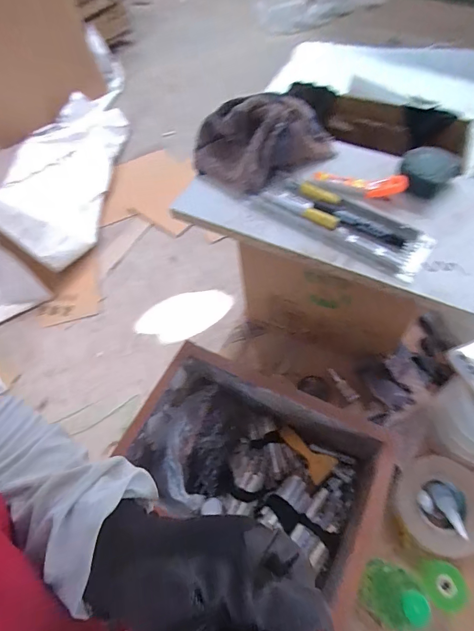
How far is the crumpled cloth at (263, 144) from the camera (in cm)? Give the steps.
Opposite edges: (194, 144), (333, 143)
Real span ~ 19.5 cm
Apparent span = sqrt((333 - 194)**2 + (144 - 143)**2) = 139 px
Focal length ~ 360 px
Depth = focal length * real span / apparent span = 360 * 19.5 / 139 = 50.5 cm
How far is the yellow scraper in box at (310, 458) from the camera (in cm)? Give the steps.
Opposite edges: (279, 431), (335, 468)
Real span ~ 11.8 cm
Apparent span = sqrt((335 - 279)**2 + (468 - 431)**2) = 67 px
Depth = focal length * real span / apparent span = 360 * 11.8 / 67 = 63.4 cm
